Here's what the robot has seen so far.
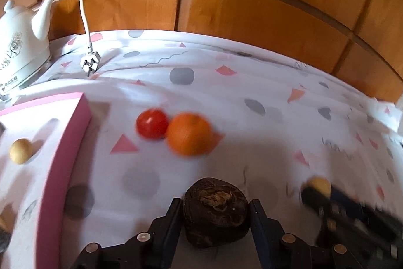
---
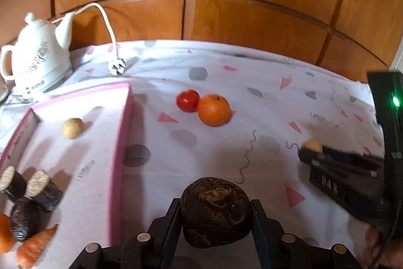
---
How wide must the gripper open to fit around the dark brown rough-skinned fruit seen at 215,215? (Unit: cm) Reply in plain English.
4.3 cm or so.
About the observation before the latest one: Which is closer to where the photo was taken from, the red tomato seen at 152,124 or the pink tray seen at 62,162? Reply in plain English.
That's the pink tray.
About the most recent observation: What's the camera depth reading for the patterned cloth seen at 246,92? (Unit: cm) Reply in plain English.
28.2 cm, roughly.
